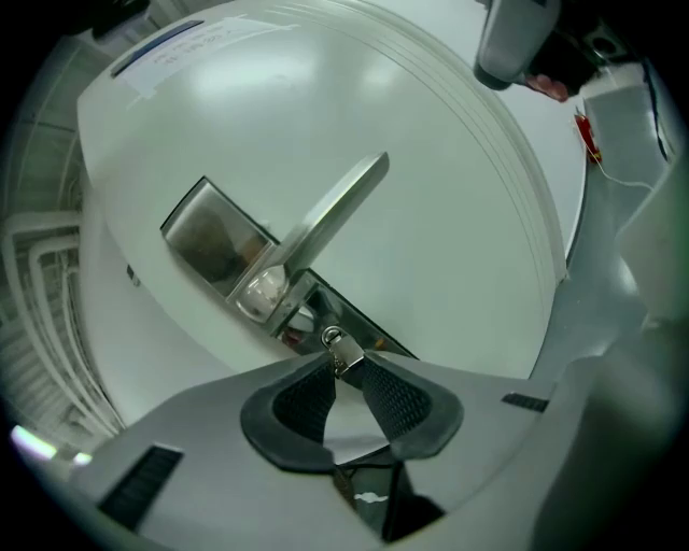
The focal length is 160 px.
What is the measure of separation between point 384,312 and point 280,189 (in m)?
0.16

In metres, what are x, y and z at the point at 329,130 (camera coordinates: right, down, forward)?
(-0.017, -0.157, 0.145)

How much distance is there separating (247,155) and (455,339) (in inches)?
13.40

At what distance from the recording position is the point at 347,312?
144 millimetres

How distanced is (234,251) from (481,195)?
0.36 metres

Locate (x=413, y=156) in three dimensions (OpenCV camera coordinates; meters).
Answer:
(0.088, -0.150, 0.175)

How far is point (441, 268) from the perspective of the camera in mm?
188

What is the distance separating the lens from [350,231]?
0.15 meters

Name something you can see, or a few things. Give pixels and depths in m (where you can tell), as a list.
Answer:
- small silver key (341, 350)
- metal lock plate (215, 237): 0.111 m
- silver lever handle (334, 215): 0.090 m

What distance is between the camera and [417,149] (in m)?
0.18

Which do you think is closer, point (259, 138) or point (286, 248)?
point (286, 248)

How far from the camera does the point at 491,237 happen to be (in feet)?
0.73

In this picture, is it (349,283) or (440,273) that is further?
(440,273)

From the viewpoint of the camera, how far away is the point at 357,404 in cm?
15.6

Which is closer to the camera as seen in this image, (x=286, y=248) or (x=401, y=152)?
(x=286, y=248)

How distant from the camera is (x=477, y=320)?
215 millimetres

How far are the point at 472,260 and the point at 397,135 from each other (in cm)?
20.5

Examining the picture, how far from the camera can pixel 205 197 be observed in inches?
4.22
